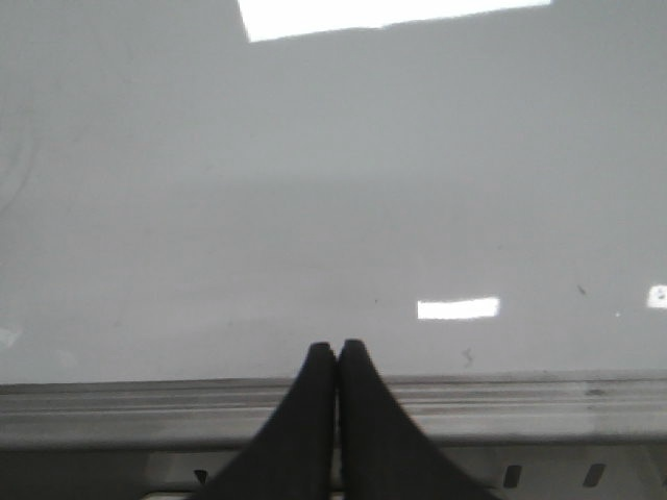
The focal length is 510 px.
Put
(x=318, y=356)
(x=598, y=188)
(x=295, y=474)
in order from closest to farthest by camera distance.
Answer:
(x=295, y=474) < (x=318, y=356) < (x=598, y=188)

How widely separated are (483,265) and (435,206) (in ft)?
0.100

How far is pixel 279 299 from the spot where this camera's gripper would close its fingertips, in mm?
97

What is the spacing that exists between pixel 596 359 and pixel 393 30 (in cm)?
15.3

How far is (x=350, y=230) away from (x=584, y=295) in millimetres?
96

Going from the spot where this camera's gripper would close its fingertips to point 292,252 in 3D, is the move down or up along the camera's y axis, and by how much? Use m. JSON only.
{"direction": "up", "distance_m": 0.026}

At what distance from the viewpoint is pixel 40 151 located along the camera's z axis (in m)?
0.213

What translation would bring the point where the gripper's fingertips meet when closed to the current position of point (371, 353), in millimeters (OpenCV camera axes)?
(13, 16, 95)

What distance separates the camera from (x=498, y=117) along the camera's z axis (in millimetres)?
203

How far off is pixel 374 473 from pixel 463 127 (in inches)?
6.49

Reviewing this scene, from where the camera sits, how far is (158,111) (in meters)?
0.210

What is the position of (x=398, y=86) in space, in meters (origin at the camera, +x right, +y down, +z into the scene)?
(0.025, -0.061, 0.206)

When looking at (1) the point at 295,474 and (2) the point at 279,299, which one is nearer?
(1) the point at 295,474

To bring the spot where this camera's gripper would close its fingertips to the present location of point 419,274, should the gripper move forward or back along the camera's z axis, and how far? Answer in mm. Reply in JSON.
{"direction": "forward", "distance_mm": 92}

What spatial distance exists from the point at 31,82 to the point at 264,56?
0.315ft

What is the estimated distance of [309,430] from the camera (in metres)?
0.077

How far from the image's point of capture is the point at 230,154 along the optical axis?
0.210 m

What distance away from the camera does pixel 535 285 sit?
204 millimetres

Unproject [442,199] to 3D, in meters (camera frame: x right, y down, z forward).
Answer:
(0.043, -0.016, 0.207)

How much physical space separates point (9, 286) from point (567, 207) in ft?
0.755

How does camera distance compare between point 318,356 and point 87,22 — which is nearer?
point 318,356

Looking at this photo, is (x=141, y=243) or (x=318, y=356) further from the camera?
(x=141, y=243)

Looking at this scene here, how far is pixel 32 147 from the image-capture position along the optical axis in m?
0.213

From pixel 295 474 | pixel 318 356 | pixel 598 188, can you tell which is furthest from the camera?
pixel 598 188

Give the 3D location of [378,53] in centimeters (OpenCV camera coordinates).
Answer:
(1.7, -7.4, 20.5)

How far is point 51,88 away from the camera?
210 millimetres

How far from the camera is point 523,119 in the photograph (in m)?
0.202
